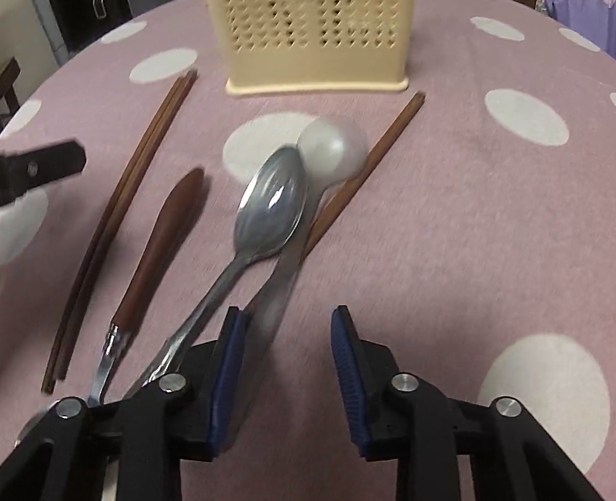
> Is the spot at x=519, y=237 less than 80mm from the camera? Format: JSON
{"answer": false}
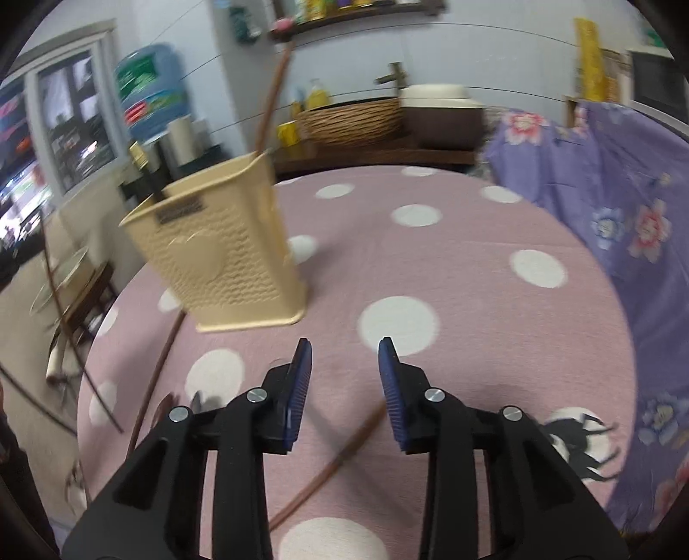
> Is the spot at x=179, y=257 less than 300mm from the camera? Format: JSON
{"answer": true}
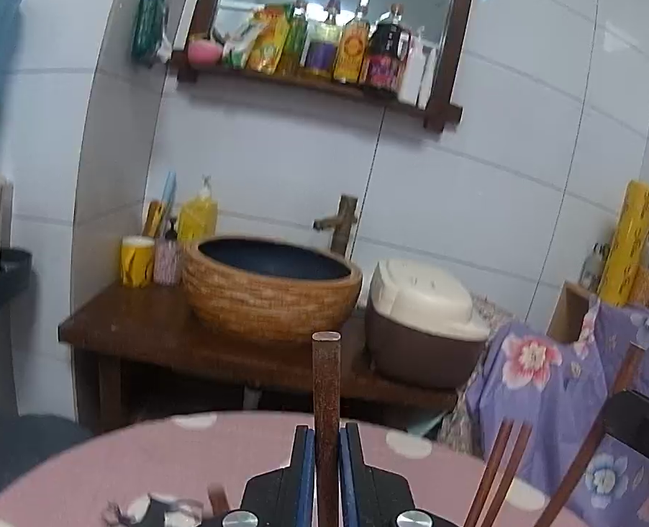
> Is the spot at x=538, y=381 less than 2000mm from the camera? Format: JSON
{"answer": true}
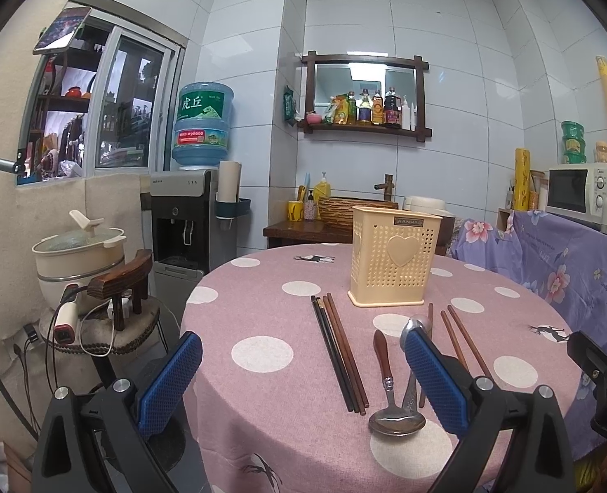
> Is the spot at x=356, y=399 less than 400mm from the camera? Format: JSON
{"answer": true}
